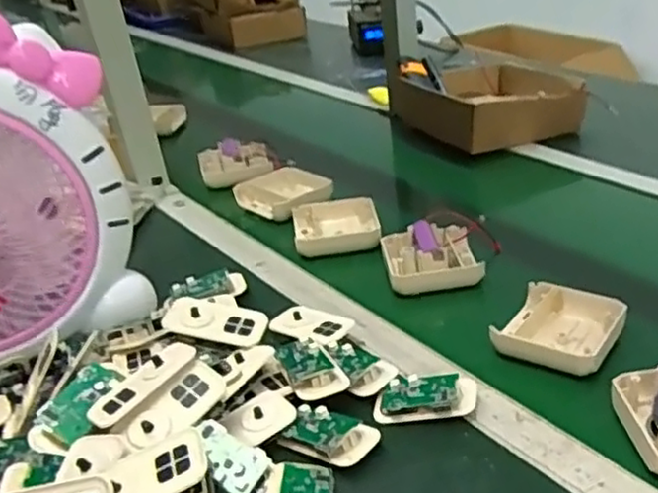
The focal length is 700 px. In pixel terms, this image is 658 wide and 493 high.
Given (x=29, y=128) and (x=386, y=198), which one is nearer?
(x=29, y=128)

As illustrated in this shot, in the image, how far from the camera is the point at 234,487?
1.457 ft

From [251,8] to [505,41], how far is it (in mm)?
1190

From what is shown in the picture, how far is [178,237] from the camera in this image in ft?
2.834

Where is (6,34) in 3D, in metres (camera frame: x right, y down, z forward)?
(-0.228, -0.150, 0.570)

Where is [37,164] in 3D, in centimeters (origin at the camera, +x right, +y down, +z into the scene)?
(-21.8, -6.0, 58.9)

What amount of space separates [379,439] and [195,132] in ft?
2.922

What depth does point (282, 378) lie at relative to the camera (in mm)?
544

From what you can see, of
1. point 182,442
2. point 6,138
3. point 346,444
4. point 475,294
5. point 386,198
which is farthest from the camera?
point 386,198

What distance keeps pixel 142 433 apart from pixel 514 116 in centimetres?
69.5

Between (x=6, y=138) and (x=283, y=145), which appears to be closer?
(x=6, y=138)

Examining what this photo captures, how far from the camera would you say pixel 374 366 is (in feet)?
1.762

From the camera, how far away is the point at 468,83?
112.8 cm

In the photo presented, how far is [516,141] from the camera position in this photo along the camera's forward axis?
38.77 inches

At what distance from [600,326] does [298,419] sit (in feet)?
0.911

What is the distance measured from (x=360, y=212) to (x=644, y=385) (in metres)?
0.425

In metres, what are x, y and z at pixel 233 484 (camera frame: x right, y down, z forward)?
(-0.060, 0.151, 0.444)

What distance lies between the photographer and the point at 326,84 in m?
1.397

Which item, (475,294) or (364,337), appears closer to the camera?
(364,337)

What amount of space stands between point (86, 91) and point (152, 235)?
29.2 centimetres

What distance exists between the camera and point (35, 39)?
23.56 inches

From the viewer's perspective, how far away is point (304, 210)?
2.693 ft

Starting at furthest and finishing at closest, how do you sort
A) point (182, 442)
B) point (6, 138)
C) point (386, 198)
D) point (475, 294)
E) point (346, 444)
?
point (386, 198), point (475, 294), point (6, 138), point (346, 444), point (182, 442)
